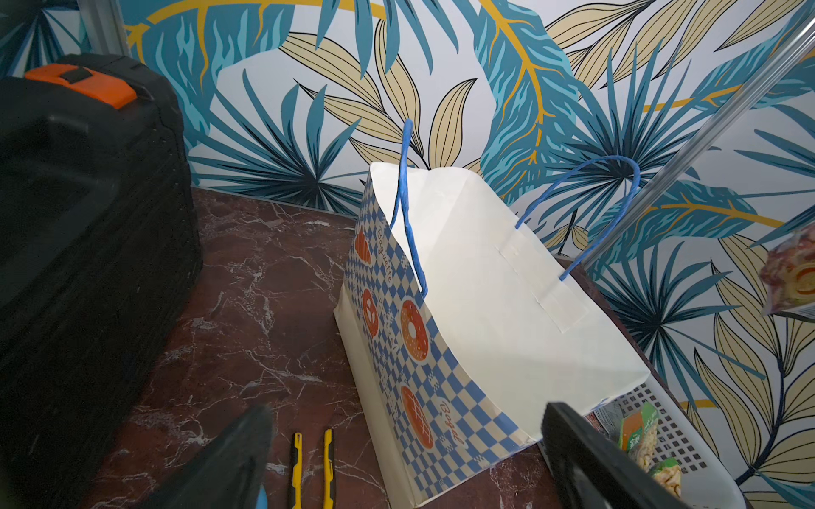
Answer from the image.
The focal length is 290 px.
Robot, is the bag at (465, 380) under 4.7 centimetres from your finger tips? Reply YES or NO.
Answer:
NO
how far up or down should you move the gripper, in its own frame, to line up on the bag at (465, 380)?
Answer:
down: 6.4 centimetres
